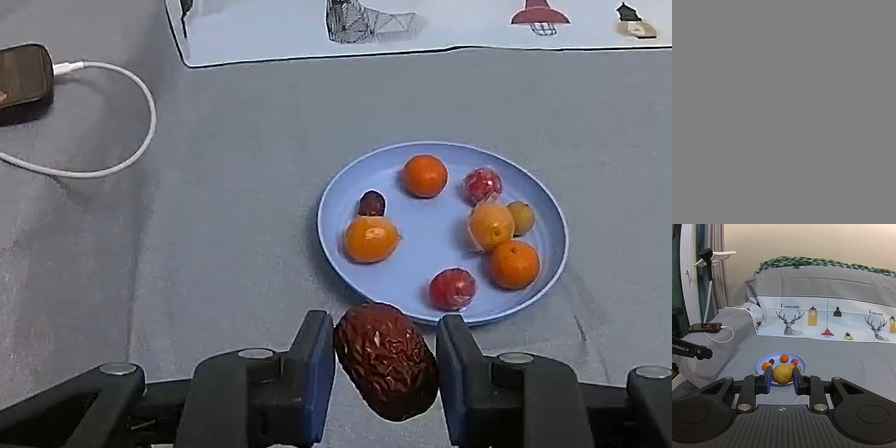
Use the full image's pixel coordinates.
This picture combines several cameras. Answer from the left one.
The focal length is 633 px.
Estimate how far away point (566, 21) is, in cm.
79.6
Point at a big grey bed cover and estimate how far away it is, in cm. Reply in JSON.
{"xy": [255, 152], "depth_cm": 58.8}
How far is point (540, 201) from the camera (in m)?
0.53
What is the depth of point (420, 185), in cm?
53.8
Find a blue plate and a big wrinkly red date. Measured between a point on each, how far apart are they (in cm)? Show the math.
Blue plate: at (340, 254), depth ≈ 48.4 cm
Big wrinkly red date: at (388, 360), depth ≈ 13.4 cm
Gap in the image plane ≈ 4.4 cm
Depth gap = 48.4 − 13.4 = 35.0 cm
Straight-line distance = √(gap in the image plane² + depth gap²) = √(4.4² + 35.0²) = 35.3 cm
